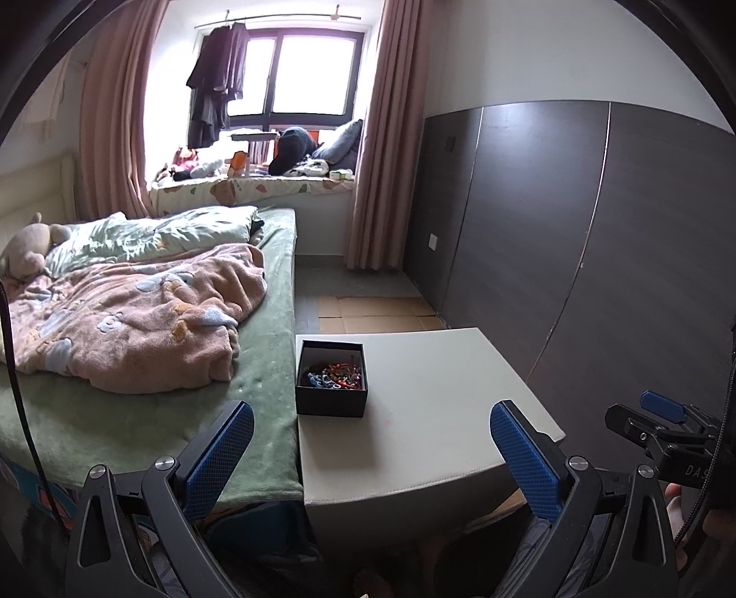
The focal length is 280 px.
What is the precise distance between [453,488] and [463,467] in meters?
0.036

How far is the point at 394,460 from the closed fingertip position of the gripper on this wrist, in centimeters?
27.6

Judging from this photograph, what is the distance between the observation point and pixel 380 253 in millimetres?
1916

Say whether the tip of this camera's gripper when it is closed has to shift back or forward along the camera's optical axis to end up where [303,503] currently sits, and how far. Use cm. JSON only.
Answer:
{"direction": "forward", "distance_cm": 17.6}

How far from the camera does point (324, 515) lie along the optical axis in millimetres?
306

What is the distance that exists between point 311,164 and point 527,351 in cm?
186.2

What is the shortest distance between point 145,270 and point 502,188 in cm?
136.0

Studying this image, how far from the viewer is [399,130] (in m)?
1.502

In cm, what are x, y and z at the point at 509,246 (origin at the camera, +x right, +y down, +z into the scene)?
(55.0, -28.8, 99.1)

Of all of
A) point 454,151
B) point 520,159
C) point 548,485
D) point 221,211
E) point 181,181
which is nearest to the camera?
point 548,485

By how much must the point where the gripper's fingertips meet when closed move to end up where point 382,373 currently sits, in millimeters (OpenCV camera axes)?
(23, 62, 382)

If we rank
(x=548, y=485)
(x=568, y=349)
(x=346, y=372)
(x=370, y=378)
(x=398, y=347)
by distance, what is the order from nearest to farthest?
(x=548, y=485)
(x=346, y=372)
(x=370, y=378)
(x=398, y=347)
(x=568, y=349)

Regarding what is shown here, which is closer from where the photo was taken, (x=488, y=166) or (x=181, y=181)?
(x=488, y=166)

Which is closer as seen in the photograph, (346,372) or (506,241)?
(346,372)

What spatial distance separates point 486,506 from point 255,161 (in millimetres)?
2755

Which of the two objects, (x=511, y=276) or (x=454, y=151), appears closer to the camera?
(x=511, y=276)

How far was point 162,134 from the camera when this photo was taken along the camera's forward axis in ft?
4.717

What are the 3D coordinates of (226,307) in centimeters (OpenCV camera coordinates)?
(-30.7, -2.7, 55.1)

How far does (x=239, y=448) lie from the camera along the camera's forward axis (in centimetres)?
9.4

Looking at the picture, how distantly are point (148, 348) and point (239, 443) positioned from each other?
402 millimetres

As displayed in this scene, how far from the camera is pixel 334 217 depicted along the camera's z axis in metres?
1.870

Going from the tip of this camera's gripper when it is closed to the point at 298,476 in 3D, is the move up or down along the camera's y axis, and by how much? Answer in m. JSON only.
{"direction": "down", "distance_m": 0.173}

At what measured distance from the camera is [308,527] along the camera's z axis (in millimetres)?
333

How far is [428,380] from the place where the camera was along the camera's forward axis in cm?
50.8

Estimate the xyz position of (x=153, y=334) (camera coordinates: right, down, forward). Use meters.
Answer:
(-0.370, 0.025, 0.381)

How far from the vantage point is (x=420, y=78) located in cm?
132.0

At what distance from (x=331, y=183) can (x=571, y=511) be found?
6.439 feet
